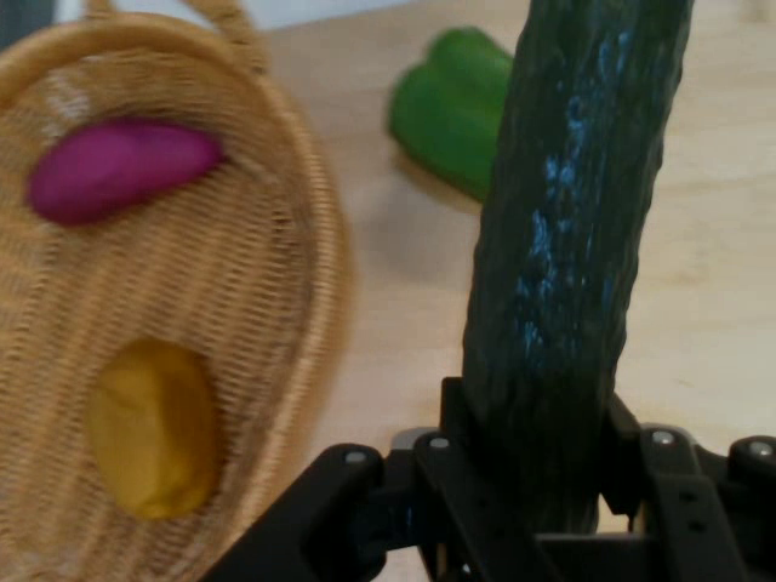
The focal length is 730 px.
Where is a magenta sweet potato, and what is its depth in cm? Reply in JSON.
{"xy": [119, 167], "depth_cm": 38.6}
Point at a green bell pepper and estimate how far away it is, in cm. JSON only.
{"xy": [455, 102], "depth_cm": 32.3}
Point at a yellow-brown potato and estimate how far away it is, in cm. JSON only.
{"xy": [152, 424], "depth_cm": 36.9}
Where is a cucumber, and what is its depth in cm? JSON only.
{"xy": [570, 255], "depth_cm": 14.1}
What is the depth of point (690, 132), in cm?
36.1
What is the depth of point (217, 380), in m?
0.41
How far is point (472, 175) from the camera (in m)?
0.33
